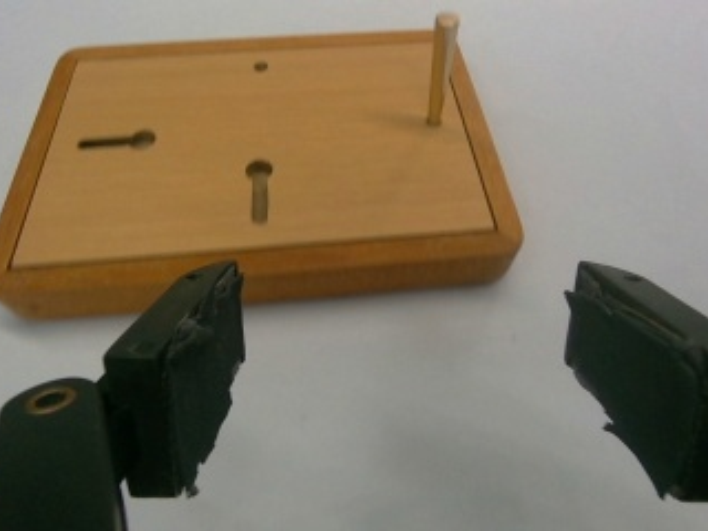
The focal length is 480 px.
Query: Depth of the thin wooden peg seen at (443,67) from the viewer? Tell me briefly.
Result: The thin wooden peg seen at (443,67) appears at a camera distance of 0.172 m.
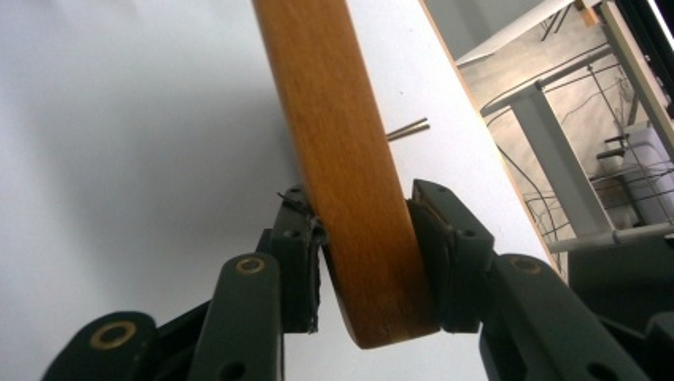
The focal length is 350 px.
Query: Depth of the block seen at (342,119) from the viewer? Tell me briefly.
Result: The block seen at (342,119) appears at a camera distance of 0.094 m.
